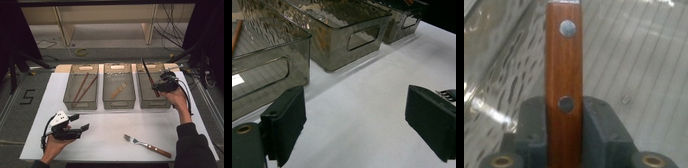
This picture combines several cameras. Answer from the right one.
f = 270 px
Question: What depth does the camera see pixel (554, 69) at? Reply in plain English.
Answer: Roughly 3 inches from the viewpoint.

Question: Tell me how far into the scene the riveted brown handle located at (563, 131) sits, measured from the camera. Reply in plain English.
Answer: 3 inches from the camera.

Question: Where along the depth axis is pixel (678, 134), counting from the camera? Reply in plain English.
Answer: 8 inches, roughly.

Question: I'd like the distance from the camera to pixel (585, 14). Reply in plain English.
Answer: Its depth is about 10 inches.

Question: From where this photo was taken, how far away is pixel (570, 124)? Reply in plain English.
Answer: Maybe 3 inches.

